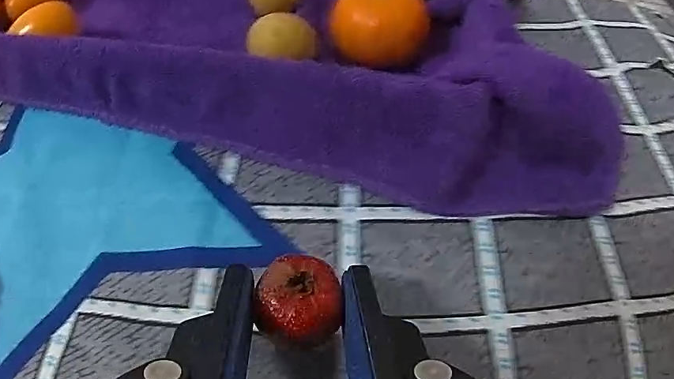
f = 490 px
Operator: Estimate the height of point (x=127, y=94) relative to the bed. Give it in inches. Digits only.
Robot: 0.8
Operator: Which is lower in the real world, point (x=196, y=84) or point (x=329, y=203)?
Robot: point (x=329, y=203)
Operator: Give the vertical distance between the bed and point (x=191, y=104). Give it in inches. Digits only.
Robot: 0.8
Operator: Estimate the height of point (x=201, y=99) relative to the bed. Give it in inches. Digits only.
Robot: 0.9
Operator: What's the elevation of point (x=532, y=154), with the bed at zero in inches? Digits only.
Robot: 0.7
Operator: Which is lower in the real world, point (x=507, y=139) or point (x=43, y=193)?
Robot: point (x=43, y=193)
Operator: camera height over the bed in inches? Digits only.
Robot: 4.8
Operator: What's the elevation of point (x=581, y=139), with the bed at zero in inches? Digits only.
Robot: 0.9
